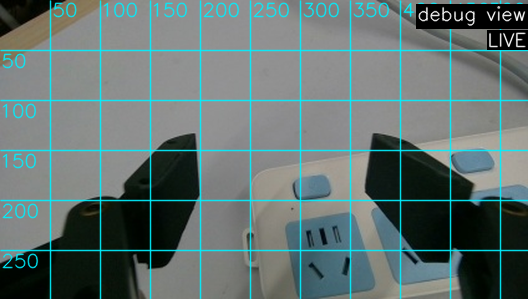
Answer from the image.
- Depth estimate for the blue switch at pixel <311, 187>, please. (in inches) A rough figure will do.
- About 6 inches.
